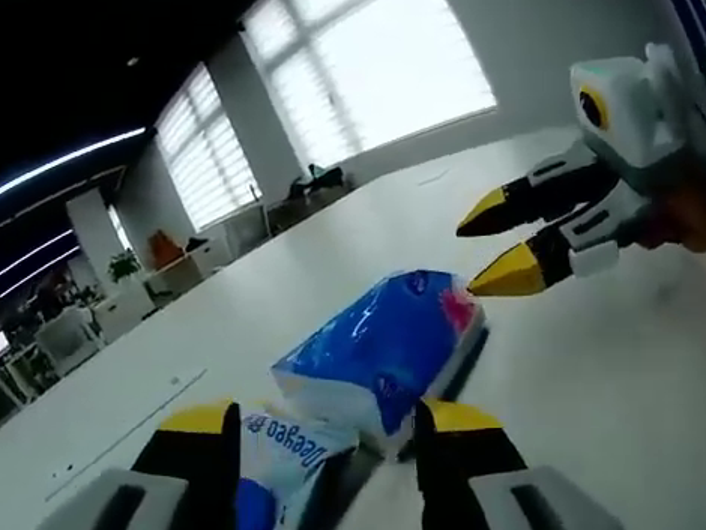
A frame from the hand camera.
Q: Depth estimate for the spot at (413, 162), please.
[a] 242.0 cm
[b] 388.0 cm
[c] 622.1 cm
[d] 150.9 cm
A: a
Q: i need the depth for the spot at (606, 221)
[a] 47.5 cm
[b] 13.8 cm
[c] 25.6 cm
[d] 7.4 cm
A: b
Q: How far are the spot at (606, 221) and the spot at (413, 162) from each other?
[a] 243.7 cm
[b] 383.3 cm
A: a
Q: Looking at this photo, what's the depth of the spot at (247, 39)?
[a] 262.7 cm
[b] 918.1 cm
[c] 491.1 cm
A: a
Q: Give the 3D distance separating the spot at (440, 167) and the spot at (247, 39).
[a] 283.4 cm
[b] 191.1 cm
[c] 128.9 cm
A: a
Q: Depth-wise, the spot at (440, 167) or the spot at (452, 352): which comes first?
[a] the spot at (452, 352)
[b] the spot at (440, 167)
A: a
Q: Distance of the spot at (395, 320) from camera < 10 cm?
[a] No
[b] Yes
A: a
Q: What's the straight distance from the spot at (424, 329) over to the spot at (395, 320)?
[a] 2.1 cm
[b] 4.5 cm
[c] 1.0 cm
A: a
